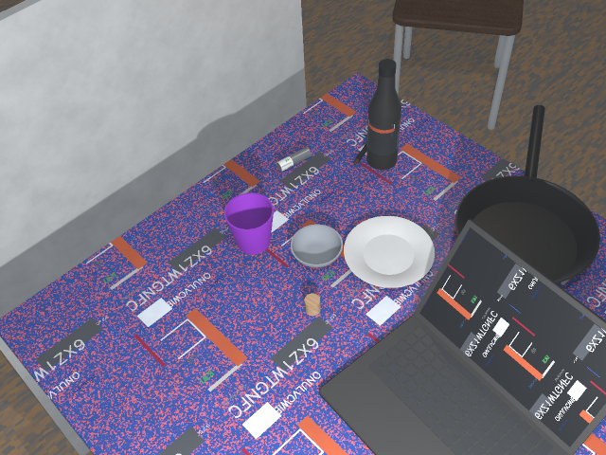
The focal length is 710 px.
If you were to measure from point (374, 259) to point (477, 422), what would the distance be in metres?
0.333

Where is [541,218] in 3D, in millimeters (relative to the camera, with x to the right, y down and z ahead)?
(429, -16, 1286)

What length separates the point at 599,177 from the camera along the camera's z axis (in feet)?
8.455

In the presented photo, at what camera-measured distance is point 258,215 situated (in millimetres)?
1278

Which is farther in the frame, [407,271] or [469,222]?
[407,271]

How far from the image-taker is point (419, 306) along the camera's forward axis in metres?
1.151

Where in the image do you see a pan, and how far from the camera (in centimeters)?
(535, 216), 128.9 centimeters

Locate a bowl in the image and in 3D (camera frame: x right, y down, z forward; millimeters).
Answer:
(316, 245), at (24, 33, 1269)

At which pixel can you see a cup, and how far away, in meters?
[250,217], 1.283 meters

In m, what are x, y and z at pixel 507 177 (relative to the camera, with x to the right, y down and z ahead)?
(0.371, -0.090, 1.297)

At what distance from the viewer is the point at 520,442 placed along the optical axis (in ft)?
3.347

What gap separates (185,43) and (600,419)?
100.1cm

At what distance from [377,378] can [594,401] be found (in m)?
0.306

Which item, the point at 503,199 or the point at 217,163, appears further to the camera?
the point at 217,163

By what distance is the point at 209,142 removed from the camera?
1.639 metres

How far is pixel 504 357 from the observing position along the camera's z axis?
1058mm

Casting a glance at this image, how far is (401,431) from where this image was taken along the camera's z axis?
3.402 ft

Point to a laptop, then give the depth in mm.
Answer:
[488, 364], 1078 mm

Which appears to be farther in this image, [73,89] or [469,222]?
[73,89]

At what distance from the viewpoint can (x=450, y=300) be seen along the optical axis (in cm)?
111.1

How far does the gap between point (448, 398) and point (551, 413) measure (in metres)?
0.145
